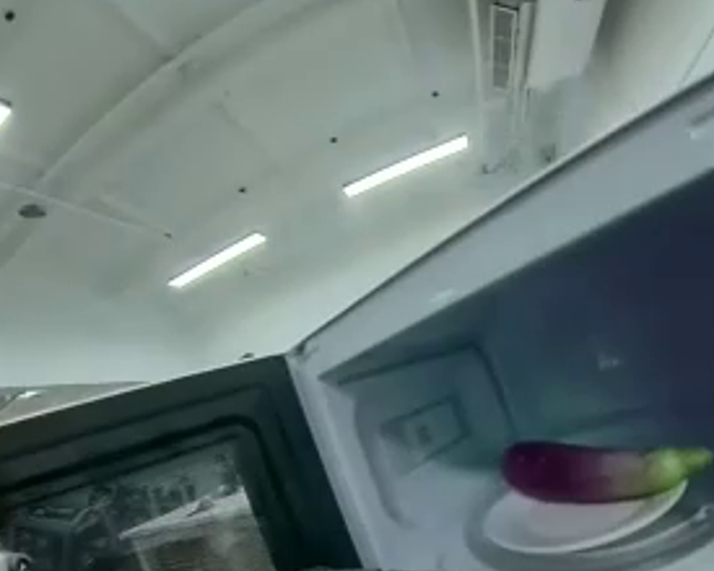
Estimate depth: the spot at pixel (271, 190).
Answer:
The camera sees the spot at pixel (271, 190) at a depth of 422.6 centimeters.
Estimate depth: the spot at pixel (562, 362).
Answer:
The camera sees the spot at pixel (562, 362) at a depth of 40.2 centimeters.
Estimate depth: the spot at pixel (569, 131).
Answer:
The camera sees the spot at pixel (569, 131) at a depth of 385.3 centimeters.
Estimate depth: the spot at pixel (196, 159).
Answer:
The camera sees the spot at pixel (196, 159) at a depth of 343.0 centimeters.
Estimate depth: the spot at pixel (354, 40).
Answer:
The camera sees the spot at pixel (354, 40) at a depth of 285.2 centimeters.
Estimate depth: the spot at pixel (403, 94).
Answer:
The camera sees the spot at pixel (403, 94) at a depth of 355.3 centimeters.
